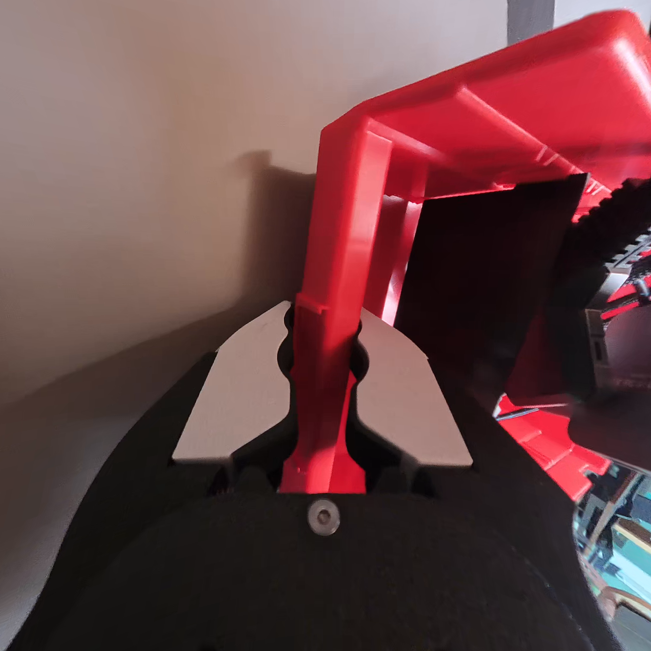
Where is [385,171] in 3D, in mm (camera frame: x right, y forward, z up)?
(19, 89, 50)

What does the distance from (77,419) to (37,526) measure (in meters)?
0.055

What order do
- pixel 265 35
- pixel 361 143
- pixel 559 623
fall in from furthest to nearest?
pixel 265 35 → pixel 361 143 → pixel 559 623

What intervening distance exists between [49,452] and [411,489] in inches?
5.71

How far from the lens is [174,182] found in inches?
4.13

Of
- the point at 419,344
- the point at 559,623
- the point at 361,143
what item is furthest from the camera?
the point at 419,344

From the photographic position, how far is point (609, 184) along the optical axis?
111 mm

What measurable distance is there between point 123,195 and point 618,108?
0.146 m

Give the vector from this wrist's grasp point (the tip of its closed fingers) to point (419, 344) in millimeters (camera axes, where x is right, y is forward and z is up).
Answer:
(57, 19, -20)

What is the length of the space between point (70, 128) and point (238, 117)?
0.055m

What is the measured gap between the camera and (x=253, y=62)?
0.105 metres

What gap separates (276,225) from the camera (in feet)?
0.427

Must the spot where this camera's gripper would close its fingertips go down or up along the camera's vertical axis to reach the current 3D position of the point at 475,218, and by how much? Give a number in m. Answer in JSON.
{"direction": "up", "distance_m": 0.042}

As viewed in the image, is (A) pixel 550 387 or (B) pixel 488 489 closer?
(B) pixel 488 489

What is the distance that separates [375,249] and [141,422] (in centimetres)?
13.3

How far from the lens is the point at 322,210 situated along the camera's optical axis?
9.8 cm

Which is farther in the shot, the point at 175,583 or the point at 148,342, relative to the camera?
the point at 148,342

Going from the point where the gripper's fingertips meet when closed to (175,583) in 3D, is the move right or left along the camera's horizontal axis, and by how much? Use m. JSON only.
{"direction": "left", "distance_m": 0.022}

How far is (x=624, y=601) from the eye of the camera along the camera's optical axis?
486mm

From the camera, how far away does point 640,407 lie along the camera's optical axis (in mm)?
94

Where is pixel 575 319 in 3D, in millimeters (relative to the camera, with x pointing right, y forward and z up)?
(97, 105, 2)

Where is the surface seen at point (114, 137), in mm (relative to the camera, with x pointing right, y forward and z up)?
(-72, 93, 64)

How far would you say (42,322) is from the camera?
99 millimetres

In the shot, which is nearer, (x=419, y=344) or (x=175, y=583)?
(x=175, y=583)

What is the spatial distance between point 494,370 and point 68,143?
0.183 metres

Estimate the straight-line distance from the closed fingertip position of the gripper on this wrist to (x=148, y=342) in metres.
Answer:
0.082

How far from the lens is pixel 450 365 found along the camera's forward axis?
146mm
